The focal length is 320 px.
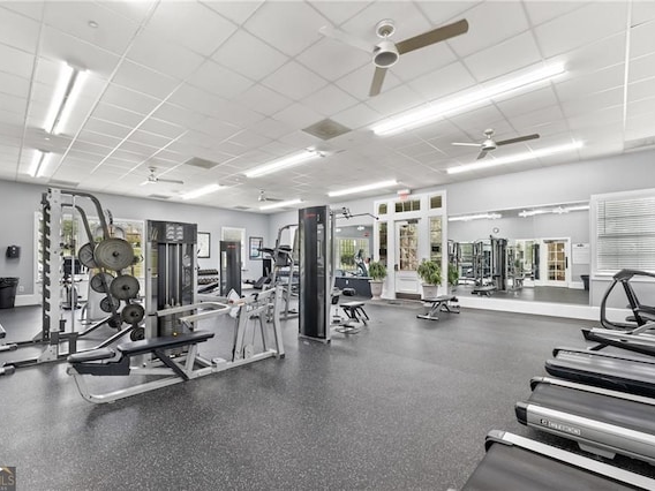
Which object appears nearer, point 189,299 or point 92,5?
point 92,5

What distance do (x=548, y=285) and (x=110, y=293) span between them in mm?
13630

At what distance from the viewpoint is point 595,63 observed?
11.4 feet

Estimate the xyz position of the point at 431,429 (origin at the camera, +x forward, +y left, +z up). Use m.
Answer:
(2.41, -0.76, -1.36)

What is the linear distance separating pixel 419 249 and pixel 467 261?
206cm

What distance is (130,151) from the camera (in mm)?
5769

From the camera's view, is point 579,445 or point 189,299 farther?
point 189,299

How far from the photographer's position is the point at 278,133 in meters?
5.08

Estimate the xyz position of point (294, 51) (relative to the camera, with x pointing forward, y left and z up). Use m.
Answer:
(3.11, 0.33, 1.90)

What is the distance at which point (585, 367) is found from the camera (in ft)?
9.16

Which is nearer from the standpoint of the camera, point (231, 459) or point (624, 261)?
point (231, 459)

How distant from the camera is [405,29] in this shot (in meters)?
2.89

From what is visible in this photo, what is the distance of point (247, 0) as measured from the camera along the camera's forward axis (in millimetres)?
2495

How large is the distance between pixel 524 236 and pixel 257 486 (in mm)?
12081

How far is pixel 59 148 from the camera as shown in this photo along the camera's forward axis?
5508mm

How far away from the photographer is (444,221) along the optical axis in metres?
8.75

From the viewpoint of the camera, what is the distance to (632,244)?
6.37 meters

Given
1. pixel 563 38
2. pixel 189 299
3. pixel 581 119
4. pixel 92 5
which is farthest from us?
pixel 581 119

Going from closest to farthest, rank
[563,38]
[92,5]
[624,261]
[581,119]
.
[92,5], [563,38], [581,119], [624,261]

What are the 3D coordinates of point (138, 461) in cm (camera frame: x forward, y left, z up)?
(193, 118, -135)

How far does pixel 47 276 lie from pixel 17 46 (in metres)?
2.42

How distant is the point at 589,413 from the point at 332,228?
11.7ft

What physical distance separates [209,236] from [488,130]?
9749mm
